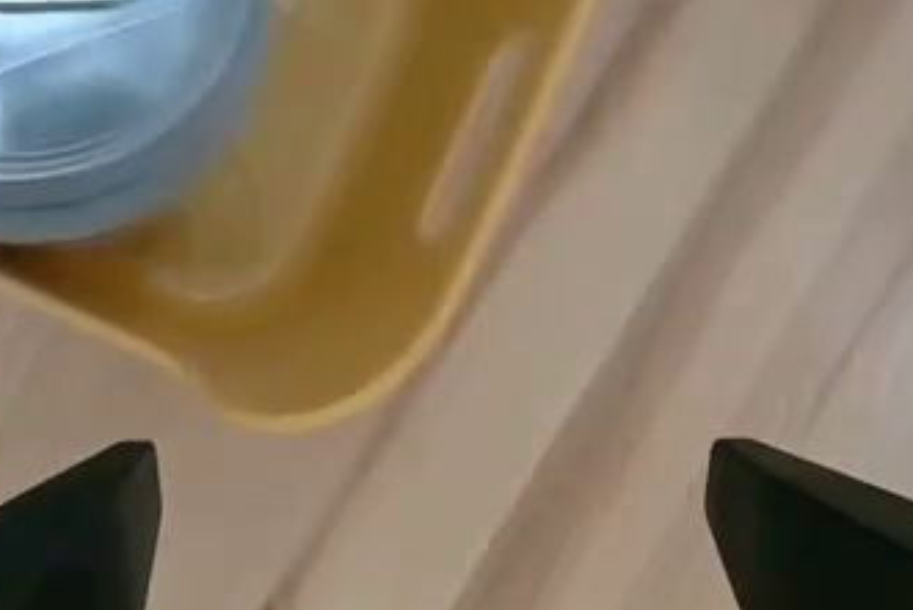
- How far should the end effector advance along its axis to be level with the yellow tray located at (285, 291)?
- 124 millimetres
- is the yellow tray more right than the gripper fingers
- no
